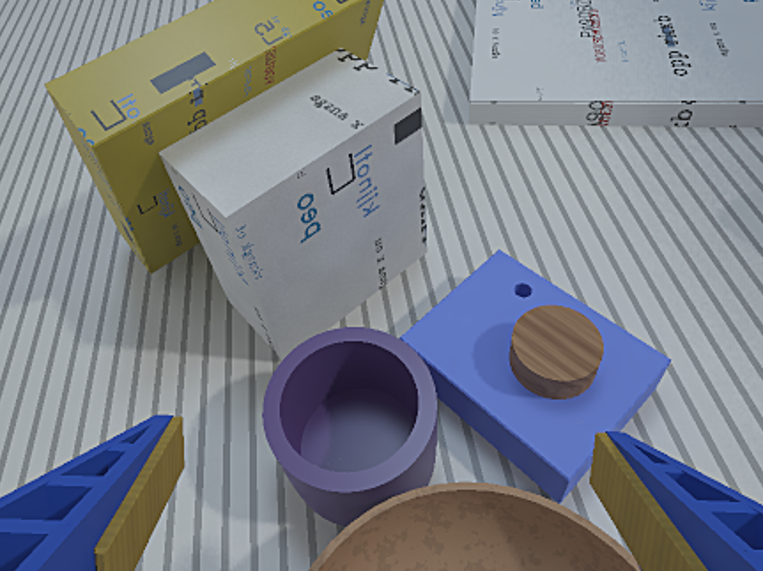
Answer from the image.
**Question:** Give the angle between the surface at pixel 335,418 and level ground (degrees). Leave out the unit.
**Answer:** 0

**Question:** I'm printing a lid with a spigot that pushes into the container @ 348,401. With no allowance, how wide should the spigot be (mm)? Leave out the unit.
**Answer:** 39

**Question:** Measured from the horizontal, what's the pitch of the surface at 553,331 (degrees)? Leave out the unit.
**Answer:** 0

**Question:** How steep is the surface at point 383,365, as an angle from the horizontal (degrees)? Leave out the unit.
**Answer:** 90

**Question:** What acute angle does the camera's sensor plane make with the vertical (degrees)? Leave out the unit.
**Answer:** 54

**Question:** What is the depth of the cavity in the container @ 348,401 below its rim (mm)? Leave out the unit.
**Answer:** 30

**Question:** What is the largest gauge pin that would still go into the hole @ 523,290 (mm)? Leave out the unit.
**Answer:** 6

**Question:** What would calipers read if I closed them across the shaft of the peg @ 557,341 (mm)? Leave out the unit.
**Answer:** 25

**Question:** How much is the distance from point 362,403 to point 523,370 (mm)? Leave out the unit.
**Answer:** 54

